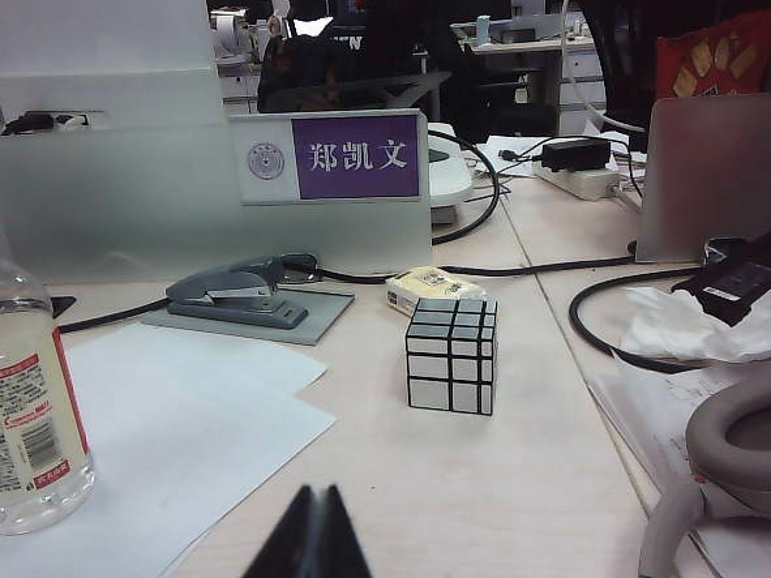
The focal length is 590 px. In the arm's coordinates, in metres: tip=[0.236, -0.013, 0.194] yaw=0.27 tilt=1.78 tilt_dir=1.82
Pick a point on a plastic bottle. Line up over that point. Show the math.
Plastic bottle: at (7, 381)
Spot straight below the gripper: below the image
Error right in the image ≈ -0.188 m
Error up in the image ≈ 0.185 m
Image right, in the arm's axes = (cos(yaw), sin(yaw)) = (cos(0.27), sin(0.27)) = (0.964, 0.267)
Image up, in the arm's axes = (-sin(yaw), cos(yaw)) = (-0.267, 0.964)
Move = error right × image right + error up × image up = -0.188 × (0.964, 0.267) + 0.185 × (-0.267, 0.964) = (-0.231, 0.128) m
Goal = tip + move = (0.236, -0.013) + (-0.231, 0.128) = (0.005, 0.115) m
Length of the move = √((-0.231)² + 0.128²) = 0.264 m
Lined up to begin with (within 0.02 m)? 0.264 ≥ 0.02, so no
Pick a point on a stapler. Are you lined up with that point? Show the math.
Stapler: at (241, 295)
Spot straight below the gripper: below the image
Error right in the image ≈ -0.128 m
Error up in the image ≈ 0.410 m
Image right, in the arm's axes = (cos(yaw), sin(yaw)) = (cos(0.27), sin(0.27)) = (0.964, 0.267)
Image up, in the arm's axes = (-sin(yaw), cos(yaw)) = (-0.267, 0.964)
Move = error right × image right + error up × image up = -0.128 × (0.964, 0.267) + 0.410 × (-0.267, 0.964) = (-0.233, 0.361) m
Goal = tip + move = (0.236, -0.013) + (-0.233, 0.361) = (0.003, 0.348) m
Length of the move = √((-0.233)² + 0.361²) = 0.430 m
Lined up (within 0.02 m)? 0.430 ≥ 0.02, so no
